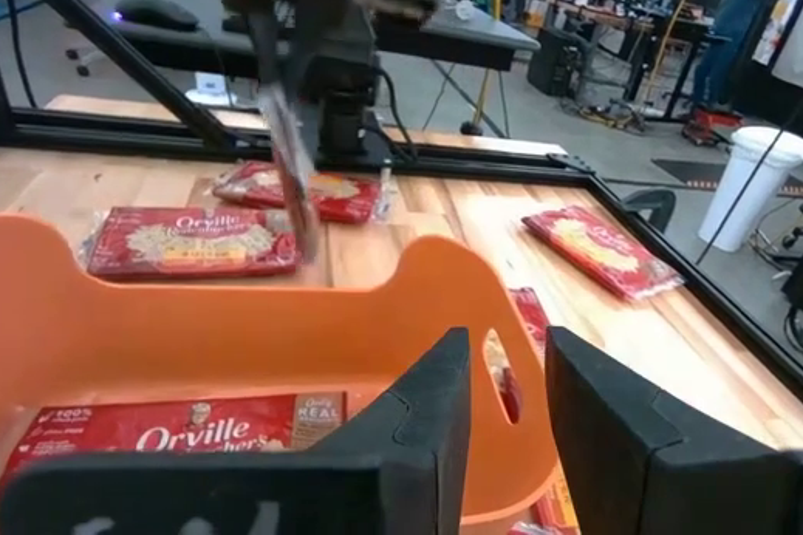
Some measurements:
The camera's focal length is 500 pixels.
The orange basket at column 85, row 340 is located 11.3 inches from the end effector's fingertips.
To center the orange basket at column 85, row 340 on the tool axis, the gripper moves 8.9 inches to the left and 3.4 inches down.
